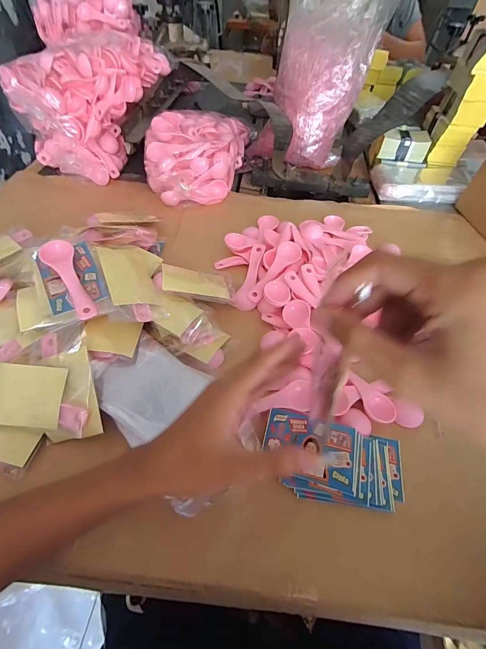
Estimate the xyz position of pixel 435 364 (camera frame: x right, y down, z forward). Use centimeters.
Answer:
(9.0, 1.8, 14.1)

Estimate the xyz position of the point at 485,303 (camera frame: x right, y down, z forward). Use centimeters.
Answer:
(10.1, -0.9, 12.6)

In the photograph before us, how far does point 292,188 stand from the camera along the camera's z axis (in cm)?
61.7

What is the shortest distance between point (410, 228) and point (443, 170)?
215mm

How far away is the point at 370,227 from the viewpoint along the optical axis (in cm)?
54.9

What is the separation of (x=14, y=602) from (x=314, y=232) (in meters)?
1.136

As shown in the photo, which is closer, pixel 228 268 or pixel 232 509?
pixel 232 509

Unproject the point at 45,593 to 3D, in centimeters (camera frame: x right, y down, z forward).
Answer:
(-55.7, 75.6, 83.7)

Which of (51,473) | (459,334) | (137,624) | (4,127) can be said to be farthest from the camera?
(4,127)

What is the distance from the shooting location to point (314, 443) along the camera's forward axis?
0.307 metres

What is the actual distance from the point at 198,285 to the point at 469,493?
0.371 m

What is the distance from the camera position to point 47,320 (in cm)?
32.9

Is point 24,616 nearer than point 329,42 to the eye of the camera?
No

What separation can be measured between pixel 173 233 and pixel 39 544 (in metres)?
0.426

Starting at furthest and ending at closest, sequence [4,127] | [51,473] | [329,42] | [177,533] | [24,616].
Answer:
[4,127], [24,616], [329,42], [51,473], [177,533]

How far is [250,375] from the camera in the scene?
232mm

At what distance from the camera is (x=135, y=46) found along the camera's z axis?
0.573 m

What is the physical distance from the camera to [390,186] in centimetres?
58.9

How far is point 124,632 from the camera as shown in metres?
0.430

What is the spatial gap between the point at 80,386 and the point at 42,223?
1.121 feet

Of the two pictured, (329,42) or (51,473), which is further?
(329,42)

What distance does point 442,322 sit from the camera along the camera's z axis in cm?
13.5

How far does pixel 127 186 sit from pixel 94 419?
1.557ft
